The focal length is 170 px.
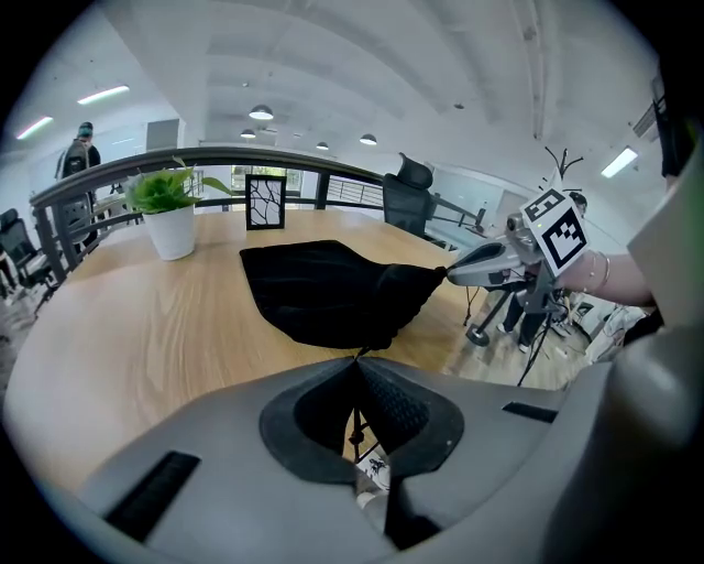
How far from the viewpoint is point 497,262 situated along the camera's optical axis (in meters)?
0.17

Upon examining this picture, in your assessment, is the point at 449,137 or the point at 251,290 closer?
the point at 251,290

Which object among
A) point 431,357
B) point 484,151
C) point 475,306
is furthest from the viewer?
point 484,151

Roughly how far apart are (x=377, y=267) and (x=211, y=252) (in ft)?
1.14

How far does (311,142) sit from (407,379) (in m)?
7.20

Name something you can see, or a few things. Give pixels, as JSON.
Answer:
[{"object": "drawstring", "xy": [356, 438]}]

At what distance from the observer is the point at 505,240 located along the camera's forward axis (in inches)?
7.63

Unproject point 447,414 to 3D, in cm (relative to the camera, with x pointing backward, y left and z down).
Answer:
(-4.4, -3.3, 4.8)

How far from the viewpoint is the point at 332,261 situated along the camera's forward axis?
0.33 metres

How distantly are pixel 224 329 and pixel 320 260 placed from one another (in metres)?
0.21

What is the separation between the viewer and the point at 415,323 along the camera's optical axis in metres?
0.23

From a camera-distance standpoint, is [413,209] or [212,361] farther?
[413,209]

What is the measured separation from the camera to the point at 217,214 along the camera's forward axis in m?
0.49

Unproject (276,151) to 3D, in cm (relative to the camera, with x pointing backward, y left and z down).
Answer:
(-61.4, 35.1, -58.2)

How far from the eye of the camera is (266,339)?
0.531 feet

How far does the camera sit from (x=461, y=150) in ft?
10.90

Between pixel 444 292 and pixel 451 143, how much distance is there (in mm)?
5368

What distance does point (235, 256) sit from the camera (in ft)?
0.94
